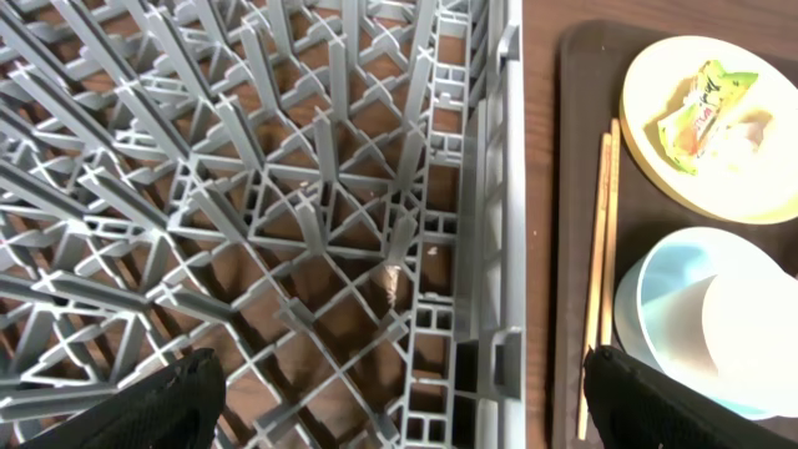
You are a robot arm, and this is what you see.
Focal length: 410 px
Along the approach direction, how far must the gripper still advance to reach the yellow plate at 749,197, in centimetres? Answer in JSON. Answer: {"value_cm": 25.1}
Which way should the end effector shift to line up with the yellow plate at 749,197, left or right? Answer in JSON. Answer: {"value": "right"}
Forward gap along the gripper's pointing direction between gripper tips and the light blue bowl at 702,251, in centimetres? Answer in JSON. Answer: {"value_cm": 18.6}
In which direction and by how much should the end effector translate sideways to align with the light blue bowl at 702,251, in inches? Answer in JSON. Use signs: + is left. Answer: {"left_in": -8.7}
